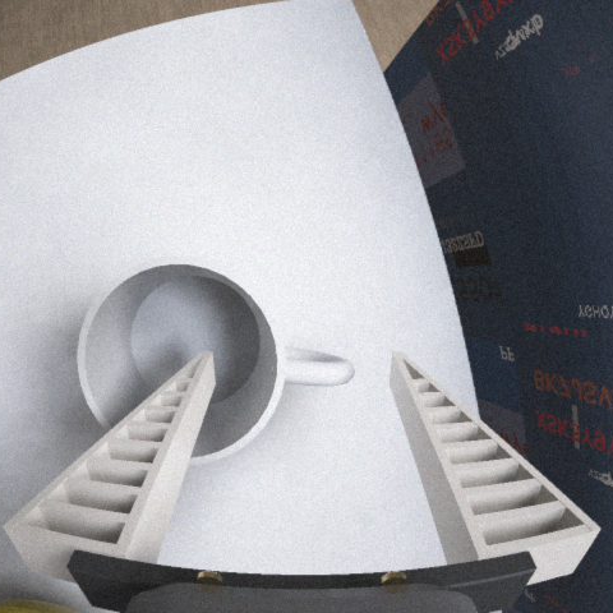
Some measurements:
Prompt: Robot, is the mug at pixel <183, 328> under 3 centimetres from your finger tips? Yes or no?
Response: No

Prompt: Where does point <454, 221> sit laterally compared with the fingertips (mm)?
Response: Right by 148 millimetres

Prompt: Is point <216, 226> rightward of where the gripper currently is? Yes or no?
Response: No

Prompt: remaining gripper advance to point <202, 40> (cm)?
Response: 11 centimetres

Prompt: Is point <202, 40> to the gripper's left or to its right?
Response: Left

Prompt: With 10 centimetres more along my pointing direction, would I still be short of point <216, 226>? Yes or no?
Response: No

